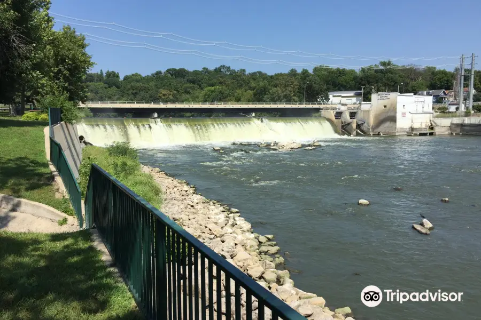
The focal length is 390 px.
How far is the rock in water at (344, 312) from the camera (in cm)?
737.1
